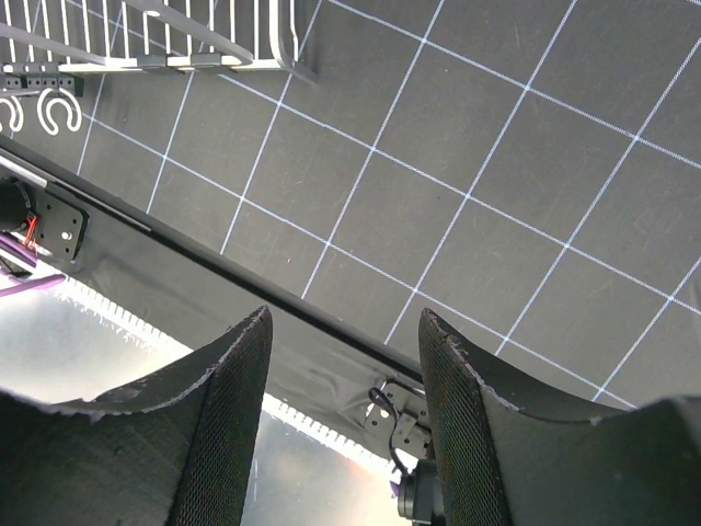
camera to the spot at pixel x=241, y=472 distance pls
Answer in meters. About 0.108 meters.
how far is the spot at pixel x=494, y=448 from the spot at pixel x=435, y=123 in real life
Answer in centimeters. About 38.1 centimeters.
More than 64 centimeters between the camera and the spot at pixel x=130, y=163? Nope.
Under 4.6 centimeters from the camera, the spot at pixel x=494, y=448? Nope.
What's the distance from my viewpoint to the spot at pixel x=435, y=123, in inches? About 16.2 inches.
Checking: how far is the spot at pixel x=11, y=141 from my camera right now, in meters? About 0.531 meters.
